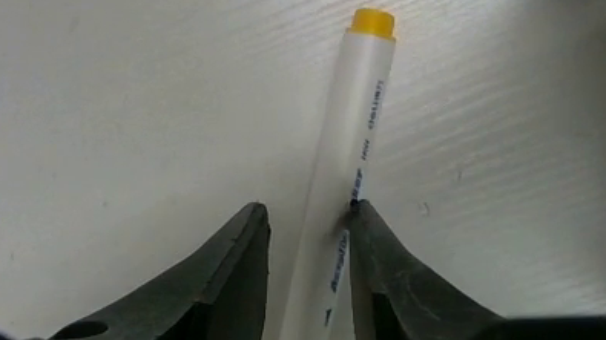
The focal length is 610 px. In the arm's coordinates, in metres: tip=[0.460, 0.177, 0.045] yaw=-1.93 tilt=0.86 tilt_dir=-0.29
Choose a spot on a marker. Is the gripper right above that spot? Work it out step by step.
Marker: at (350, 149)
Spot straight below the gripper: (313, 209)
Gap right in the picture ≈ 0.010 m
Gap up in the picture ≈ 0.016 m
Picture right, in the arm's axes = (cos(yaw), sin(yaw)) = (cos(-1.93), sin(-1.93)) = (-0.352, -0.936)
Picture up, in the arm's axes = (-sin(yaw), cos(yaw)) = (0.936, -0.352)
Move = gap right × picture right + gap up × picture up = 0.010 × (-0.352, -0.936) + 0.016 × (0.936, -0.352) = (0.011, -0.015) m
Target = tip + move = (0.460, 0.177) + (0.011, -0.015) = (0.471, 0.162) m
Distance to move = √(0.011² + (-0.015)²) = 0.019 m
Lined up (within 0.02 m)? 0.019 < 0.02, so yes
